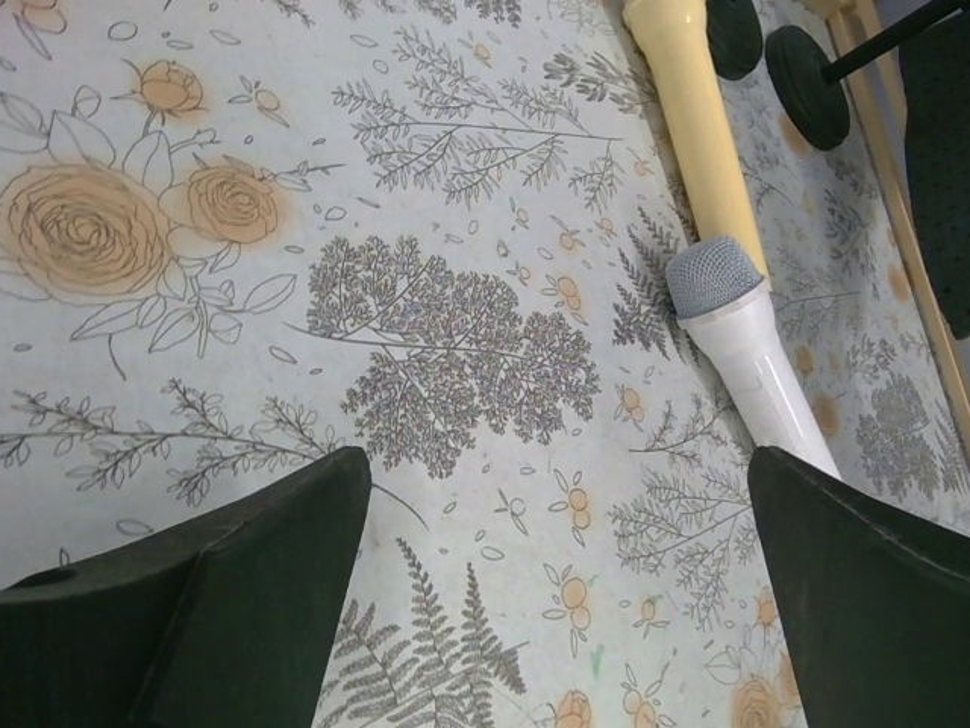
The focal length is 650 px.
Along where the gripper points, the separation between its tips and the long cream-yellow plastic microphone seen at [691, 122] is 26.3 cm.
The lateral shift required before the jaws line up with the slim white plastic microphone seen at [752, 364] is 9.4 cm right.
Counting only the direction the gripper points, the slim white plastic microphone seen at [752, 364] is ahead of the jaw tips by 13.3 cm.
